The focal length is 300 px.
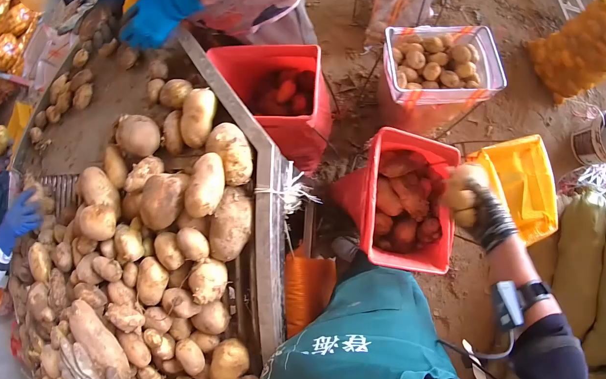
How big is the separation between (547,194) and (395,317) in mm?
578

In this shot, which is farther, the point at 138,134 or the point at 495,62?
the point at 495,62

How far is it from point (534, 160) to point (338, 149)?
790 mm

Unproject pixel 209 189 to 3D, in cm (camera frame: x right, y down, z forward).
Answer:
(-13.9, -0.1, 42.9)

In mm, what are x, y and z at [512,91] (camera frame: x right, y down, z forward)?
(996, -497, 1144)

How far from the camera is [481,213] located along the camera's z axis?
0.425 meters

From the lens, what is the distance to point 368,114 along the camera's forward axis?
120.3 centimetres

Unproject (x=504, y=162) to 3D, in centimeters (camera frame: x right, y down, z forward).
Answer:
(77.9, -11.2, 97.8)

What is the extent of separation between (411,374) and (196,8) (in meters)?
0.556

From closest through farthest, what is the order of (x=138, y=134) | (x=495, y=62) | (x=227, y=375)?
(x=227, y=375) < (x=138, y=134) < (x=495, y=62)

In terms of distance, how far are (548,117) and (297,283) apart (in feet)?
4.650

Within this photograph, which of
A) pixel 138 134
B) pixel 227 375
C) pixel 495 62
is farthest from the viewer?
pixel 495 62

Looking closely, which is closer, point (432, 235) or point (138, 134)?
point (138, 134)

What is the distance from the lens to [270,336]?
1.463 ft

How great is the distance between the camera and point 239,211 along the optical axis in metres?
0.462

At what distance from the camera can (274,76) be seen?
0.966 meters

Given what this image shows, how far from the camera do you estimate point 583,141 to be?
0.941 metres

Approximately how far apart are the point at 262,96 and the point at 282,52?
306mm

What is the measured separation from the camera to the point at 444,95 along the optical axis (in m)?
0.652

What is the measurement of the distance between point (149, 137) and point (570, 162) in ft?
5.811

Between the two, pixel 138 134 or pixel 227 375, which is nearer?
pixel 227 375

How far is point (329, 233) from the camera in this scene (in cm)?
121.7

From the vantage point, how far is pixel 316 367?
271mm
